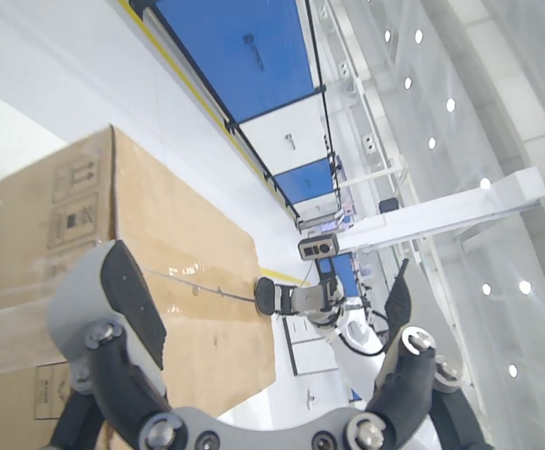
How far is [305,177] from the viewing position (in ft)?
14.39

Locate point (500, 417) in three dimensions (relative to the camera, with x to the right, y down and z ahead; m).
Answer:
(4.525, 3.777, 4.961)

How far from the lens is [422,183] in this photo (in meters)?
6.04

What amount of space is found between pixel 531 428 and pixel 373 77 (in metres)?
7.81

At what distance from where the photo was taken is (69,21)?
1.25 metres

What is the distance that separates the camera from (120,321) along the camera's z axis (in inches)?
3.16

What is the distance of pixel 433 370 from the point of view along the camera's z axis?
0.07 metres

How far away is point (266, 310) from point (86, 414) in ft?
1.16

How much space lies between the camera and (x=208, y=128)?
2597 mm

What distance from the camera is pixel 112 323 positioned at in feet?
0.26

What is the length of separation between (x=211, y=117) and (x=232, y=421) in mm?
2651

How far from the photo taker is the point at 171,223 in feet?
0.87

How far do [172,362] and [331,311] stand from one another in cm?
28.7

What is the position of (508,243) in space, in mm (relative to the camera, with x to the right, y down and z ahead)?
(4512, 337, 5239)

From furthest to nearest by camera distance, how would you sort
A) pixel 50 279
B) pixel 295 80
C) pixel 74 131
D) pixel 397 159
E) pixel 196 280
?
pixel 397 159
pixel 295 80
pixel 74 131
pixel 196 280
pixel 50 279

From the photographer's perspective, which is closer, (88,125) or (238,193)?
(88,125)

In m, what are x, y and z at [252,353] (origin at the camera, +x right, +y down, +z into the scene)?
(-0.027, 0.171, 0.356)

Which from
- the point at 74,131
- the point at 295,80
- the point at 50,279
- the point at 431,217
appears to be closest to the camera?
the point at 50,279

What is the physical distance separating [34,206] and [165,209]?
0.11 metres

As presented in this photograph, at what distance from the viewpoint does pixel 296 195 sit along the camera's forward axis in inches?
193.81

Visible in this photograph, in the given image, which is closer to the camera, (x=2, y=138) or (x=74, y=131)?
(x=2, y=138)

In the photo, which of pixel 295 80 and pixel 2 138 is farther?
pixel 295 80

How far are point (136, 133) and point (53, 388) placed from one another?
1.63 metres
